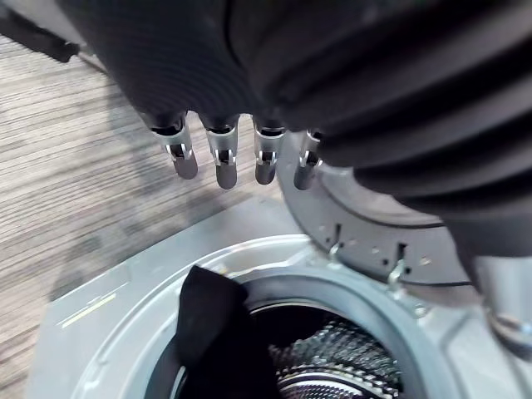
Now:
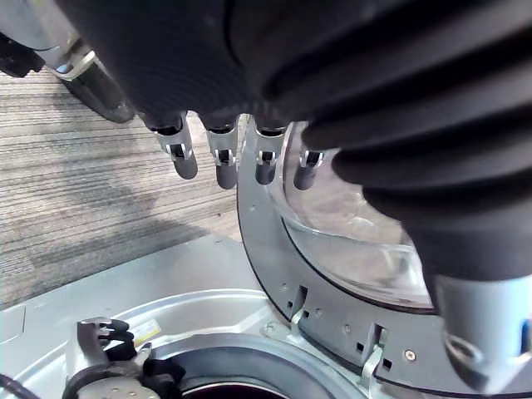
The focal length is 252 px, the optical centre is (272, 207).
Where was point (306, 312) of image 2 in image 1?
[341, 244]
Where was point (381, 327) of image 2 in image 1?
[403, 245]
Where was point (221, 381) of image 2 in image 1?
[277, 303]
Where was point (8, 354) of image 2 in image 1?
[124, 292]
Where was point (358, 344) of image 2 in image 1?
[385, 260]
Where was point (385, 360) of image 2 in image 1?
[406, 268]
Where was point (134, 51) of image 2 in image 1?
on the gripper
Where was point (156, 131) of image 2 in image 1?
on the gripper
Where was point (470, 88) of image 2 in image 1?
on the gripper
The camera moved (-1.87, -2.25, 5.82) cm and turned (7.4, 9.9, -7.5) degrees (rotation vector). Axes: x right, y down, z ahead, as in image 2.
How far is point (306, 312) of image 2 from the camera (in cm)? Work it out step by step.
Match in image 1: (341, 244)
Lens distortion: small
Corrected for the turn = (341, 244) rotated by (-7.4, -9.9, 7.5) degrees = (290, 282)
Parallax in y = 282 − 312 = -30 px
Pixels from centre = 282 − 207 = 75 px
Depth = (focal length × move down − pixels from centre × move ahead) ÷ parallax = (252 × (-2.25) − 75 × 5.82) ÷ (-30) = (-567 − 436.5) ÷ (-30) = -1003.5 ÷ (-30) = 33.5 cm
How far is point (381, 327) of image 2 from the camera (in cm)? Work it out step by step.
Match in image 1: (403, 245)
Lens distortion: small
Corrected for the turn = (403, 245) rotated by (-7.4, -9.9, 7.5) degrees = (347, 289)
Parallax in y = 289 − 327 = -38 px
Pixels from centre = 289 − 207 = 82 px
Depth = (focal length × move down − pixels from centre × move ahead) ÷ parallax = (252 × (-2.25) − 82 × 5.82) ÷ (-38) = (-567 − 477.24) ÷ (-38) = -1044.24 ÷ (-38) = 27.5 cm
